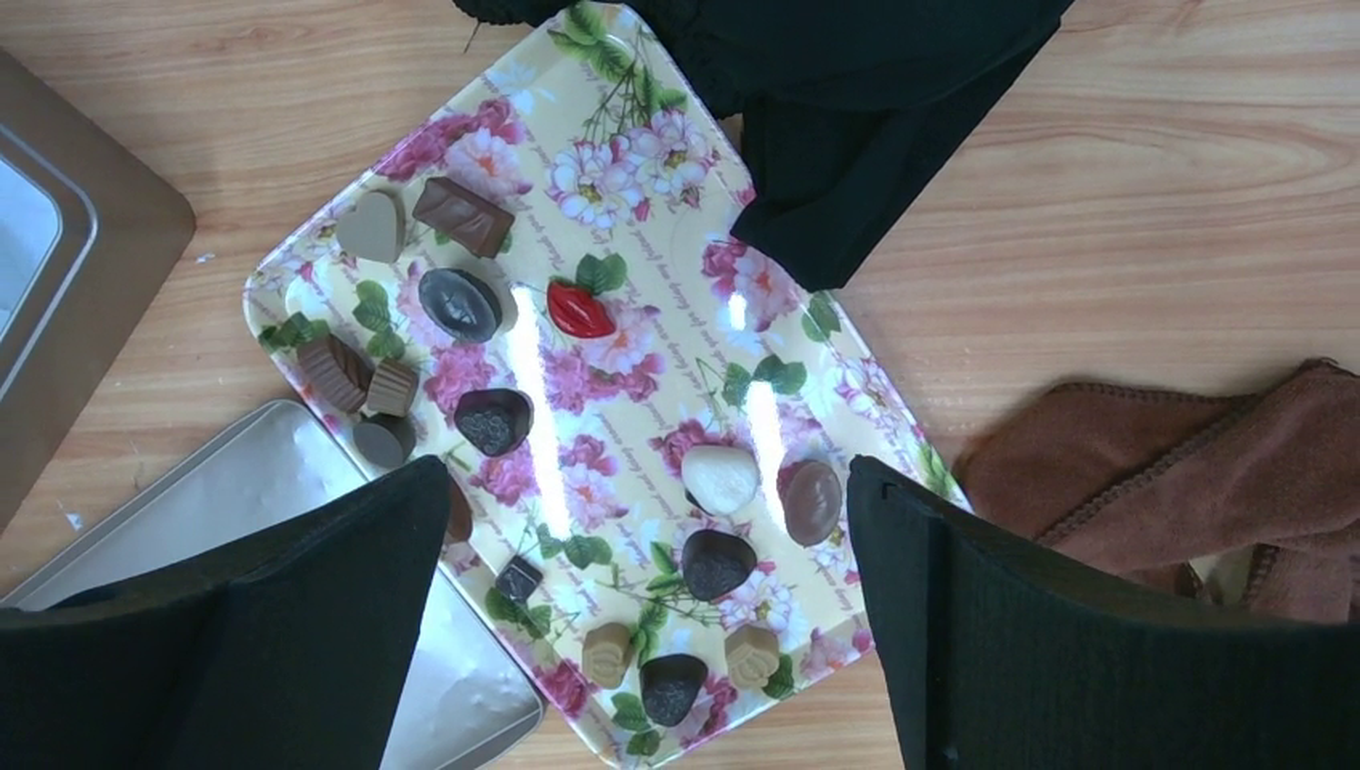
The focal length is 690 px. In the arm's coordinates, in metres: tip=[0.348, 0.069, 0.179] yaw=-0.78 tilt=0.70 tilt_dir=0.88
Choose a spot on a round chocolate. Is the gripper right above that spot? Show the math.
Round chocolate: at (461, 303)
Where the gripper would land: (688, 365)
Gap right in the picture: about -0.095 m
Gap up in the picture: about 0.027 m
Picture right, in the arm's axes = (cos(yaw), sin(yaw)) = (cos(-0.78), sin(-0.78)) = (0.711, -0.703)
Picture up, in the arm's axes = (-sin(yaw), cos(yaw)) = (0.703, 0.711)
Move = gap right * picture right + gap up * picture up = -0.095 * (0.711, -0.703) + 0.027 * (0.703, 0.711) = (-0.049, 0.086) m
New position = tip + move = (0.348, 0.069) + (-0.049, 0.086) = (0.299, 0.155) m
Length of the move = sqrt((-0.049)^2 + 0.086^2) = 0.099 m
Lined up (within 0.02 m)? 0.099 >= 0.02, so no
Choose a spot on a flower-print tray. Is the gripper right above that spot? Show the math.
Flower-print tray: at (578, 135)
Where the gripper would land: (688, 365)
Gap right in the picture: about -0.046 m
Gap up in the picture: about 0.096 m
Picture right, in the arm's axes = (cos(yaw), sin(yaw)) = (cos(-0.78), sin(-0.78)) = (0.711, -0.703)
Picture up, in the arm's axes = (-sin(yaw), cos(yaw)) = (0.703, 0.711)
Move = gap right * picture right + gap up * picture up = -0.046 * (0.711, -0.703) + 0.096 * (0.703, 0.711) = (0.035, 0.101) m
New position = tip + move = (0.348, 0.069) + (0.035, 0.101) = (0.383, 0.170) m
Length of the move = sqrt(0.035^2 + 0.101^2) = 0.107 m
Lined up (within 0.02 m)? 0.107 >= 0.02, so no
